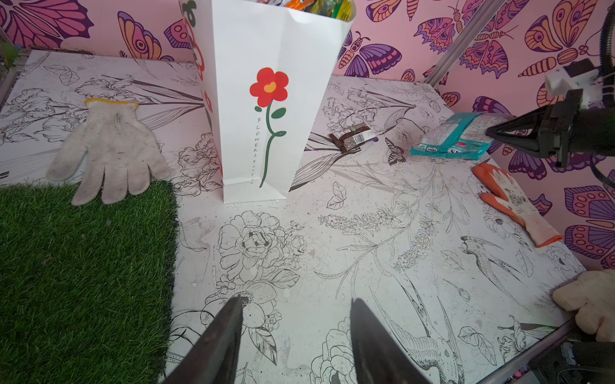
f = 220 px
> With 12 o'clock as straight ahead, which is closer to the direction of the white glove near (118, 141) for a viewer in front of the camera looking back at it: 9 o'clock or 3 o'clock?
3 o'clock
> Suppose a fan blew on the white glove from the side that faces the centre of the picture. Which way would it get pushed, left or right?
left
